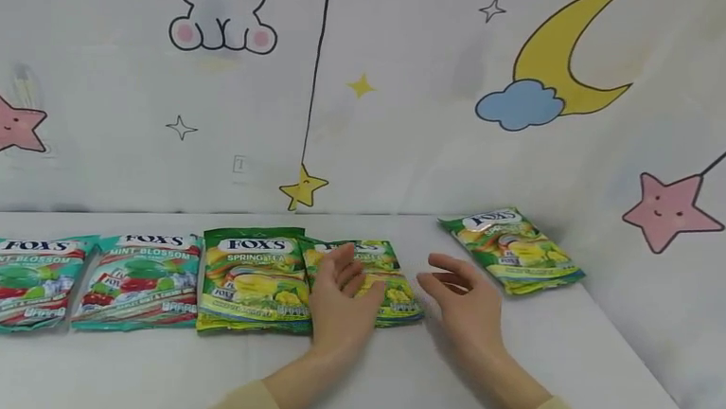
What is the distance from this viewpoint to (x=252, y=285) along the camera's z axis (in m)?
0.51

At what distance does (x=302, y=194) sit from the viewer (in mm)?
653

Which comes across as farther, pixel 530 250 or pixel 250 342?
pixel 530 250

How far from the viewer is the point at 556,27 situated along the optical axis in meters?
0.54

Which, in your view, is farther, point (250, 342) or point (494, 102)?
point (494, 102)

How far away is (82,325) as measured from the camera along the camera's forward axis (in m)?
0.43

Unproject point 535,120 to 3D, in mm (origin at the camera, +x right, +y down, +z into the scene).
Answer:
(212, -118, 626)

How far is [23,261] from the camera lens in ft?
1.48

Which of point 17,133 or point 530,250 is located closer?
point 17,133

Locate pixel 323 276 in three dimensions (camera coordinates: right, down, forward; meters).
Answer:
(-0.042, 0.086, 0.472)

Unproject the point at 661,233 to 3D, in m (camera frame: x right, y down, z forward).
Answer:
(0.325, 0.037, 0.573)

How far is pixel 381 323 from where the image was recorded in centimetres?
53.1

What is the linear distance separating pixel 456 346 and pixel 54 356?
0.41 m

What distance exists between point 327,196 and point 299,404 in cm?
35.9

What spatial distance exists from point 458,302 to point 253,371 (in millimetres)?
232

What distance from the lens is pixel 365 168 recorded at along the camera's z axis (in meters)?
0.64

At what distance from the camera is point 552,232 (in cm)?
77.5

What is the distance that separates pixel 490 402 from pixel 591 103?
1.377 ft

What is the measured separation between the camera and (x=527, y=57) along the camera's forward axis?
0.56m

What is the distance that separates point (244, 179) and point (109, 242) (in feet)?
0.66

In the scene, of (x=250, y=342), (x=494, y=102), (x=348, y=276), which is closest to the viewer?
(x=250, y=342)

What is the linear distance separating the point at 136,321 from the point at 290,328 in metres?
0.17

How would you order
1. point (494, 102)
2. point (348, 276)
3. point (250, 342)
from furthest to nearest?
point (494, 102), point (348, 276), point (250, 342)
